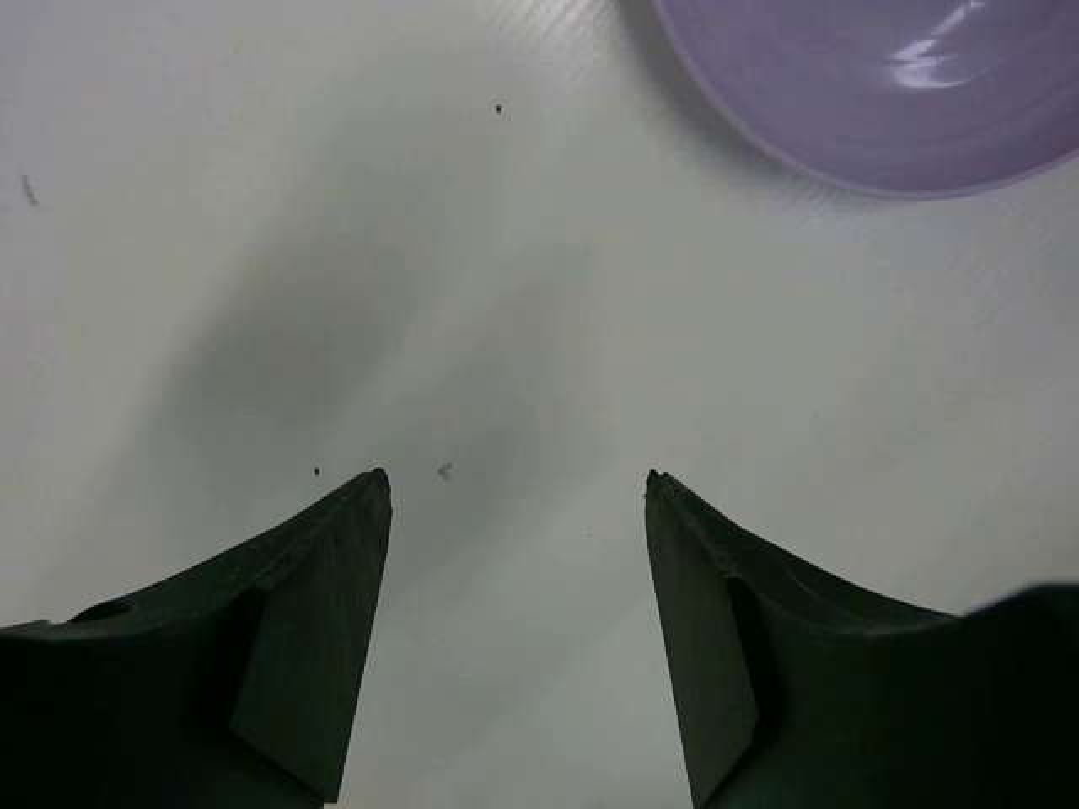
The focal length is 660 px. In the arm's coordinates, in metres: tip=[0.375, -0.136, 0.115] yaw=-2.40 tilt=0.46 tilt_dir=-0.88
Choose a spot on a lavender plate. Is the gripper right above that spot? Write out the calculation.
Lavender plate: at (919, 100)
Going straight down, the gripper lands at: (518, 340)
Error right in the image ≈ 0.132 m
Error up in the image ≈ 0.082 m
Image right, in the arm's axes = (cos(yaw), sin(yaw)) = (cos(-2.40), sin(-2.40)) = (-0.737, -0.675)
Image up, in the arm's axes = (-sin(yaw), cos(yaw)) = (0.675, -0.737)
Move = error right × image right + error up × image up = 0.132 × (-0.737, -0.675) + 0.082 × (0.675, -0.737) = (-0.042, -0.150) m
Target = tip + move = (0.375, -0.136) + (-0.042, -0.150) = (0.333, -0.286) m
Distance to move = √((-0.042)² + (-0.150)²) = 0.156 m
Lined up (within 0.02 m)? 0.156 ≥ 0.02, so no
